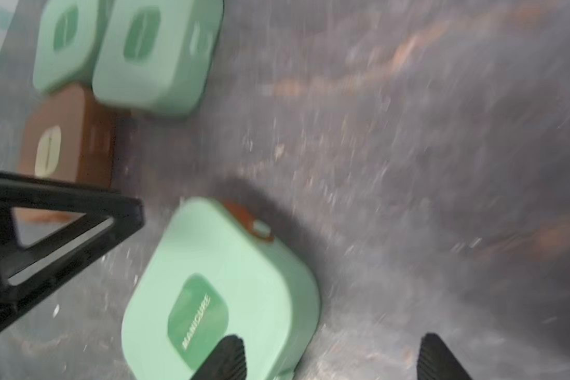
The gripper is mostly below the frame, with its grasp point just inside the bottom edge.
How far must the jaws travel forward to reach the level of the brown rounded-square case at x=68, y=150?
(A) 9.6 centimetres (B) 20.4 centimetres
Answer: (B)
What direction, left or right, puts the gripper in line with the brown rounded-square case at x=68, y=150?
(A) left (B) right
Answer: (A)
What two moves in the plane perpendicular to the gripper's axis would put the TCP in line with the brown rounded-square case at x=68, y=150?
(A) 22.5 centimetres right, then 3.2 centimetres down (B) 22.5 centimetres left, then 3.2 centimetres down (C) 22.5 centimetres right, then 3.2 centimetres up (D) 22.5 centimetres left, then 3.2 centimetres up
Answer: (B)
